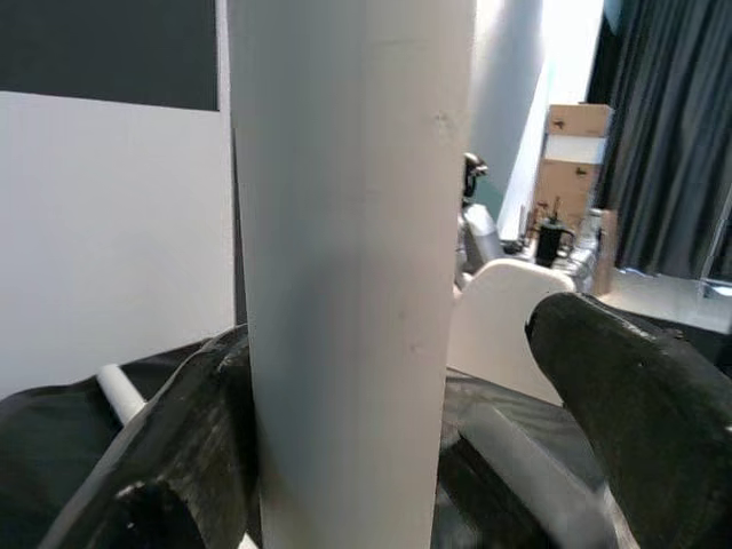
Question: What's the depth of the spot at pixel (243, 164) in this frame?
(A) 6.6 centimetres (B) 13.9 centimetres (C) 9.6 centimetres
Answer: (A) 6.6 centimetres

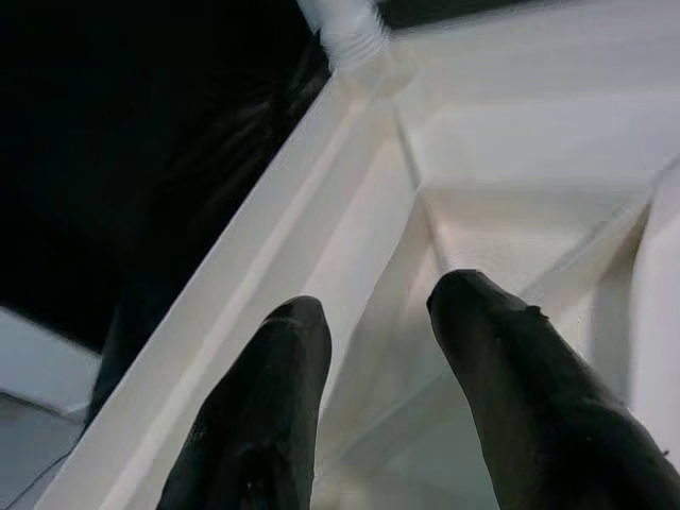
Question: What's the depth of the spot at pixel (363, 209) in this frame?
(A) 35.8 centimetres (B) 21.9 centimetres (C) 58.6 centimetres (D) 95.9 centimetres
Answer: (B) 21.9 centimetres

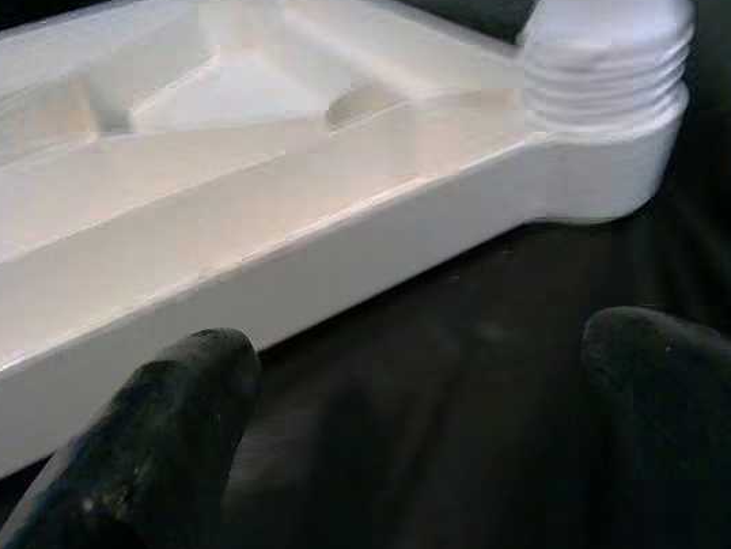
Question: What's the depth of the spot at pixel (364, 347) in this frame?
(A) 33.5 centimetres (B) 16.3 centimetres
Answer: (B) 16.3 centimetres

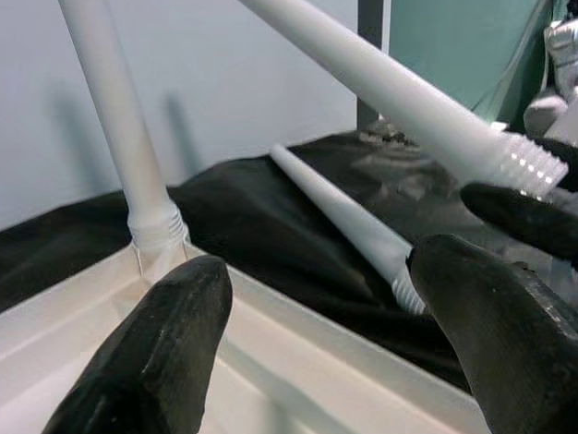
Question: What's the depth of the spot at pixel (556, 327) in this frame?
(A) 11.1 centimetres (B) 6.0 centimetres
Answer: (B) 6.0 centimetres

